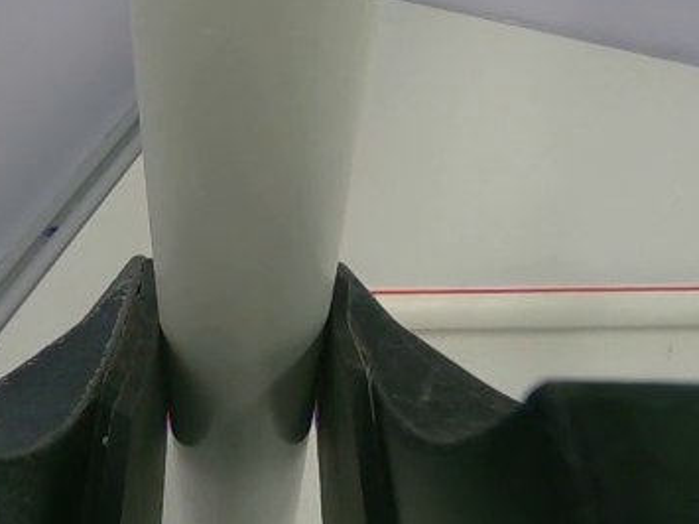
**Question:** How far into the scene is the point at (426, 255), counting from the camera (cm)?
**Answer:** Depth: 48.0 cm.

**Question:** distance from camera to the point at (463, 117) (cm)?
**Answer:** Roughly 57.2 cm.

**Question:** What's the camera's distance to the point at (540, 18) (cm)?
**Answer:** The camera is 64.8 cm from the point at (540, 18).

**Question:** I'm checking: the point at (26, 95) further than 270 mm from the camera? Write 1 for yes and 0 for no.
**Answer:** 1

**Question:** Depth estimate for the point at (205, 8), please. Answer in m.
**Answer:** The camera is 0.071 m from the point at (205, 8).

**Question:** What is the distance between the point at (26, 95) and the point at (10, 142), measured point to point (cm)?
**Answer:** Approximately 3.2 cm.

